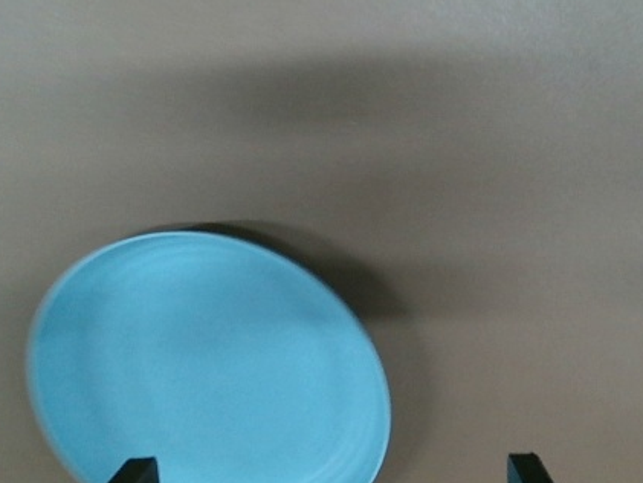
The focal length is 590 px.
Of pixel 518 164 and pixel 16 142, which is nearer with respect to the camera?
pixel 518 164

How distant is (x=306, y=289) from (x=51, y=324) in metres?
0.146

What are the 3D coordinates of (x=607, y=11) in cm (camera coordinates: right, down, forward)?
(12.6, -10.2, 25.0)

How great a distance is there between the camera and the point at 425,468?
34.6cm

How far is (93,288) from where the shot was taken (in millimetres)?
335

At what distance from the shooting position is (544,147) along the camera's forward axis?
275mm

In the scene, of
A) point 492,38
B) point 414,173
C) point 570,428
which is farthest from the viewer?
point 570,428

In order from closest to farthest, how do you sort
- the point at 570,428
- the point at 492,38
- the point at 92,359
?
the point at 492,38 < the point at 570,428 < the point at 92,359

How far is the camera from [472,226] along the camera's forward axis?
0.964 feet

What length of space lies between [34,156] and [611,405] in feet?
1.112

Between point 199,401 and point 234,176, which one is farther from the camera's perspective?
point 199,401

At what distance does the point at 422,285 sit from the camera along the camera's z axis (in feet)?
1.015

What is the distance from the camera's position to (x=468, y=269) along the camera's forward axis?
30.2 centimetres

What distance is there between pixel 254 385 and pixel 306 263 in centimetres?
8.1

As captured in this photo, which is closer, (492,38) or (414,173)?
(492,38)

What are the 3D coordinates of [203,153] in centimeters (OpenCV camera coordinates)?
(-5.9, -4.5, 30.7)

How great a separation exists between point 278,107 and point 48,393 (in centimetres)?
21.3

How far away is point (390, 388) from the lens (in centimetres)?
33.4

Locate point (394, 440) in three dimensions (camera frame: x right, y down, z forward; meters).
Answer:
(0.043, 0.117, 0.344)

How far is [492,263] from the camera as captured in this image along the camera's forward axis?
11.74 inches

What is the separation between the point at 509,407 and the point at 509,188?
0.126 metres

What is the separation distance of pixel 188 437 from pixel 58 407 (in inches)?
2.99

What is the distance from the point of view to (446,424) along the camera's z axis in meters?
0.334
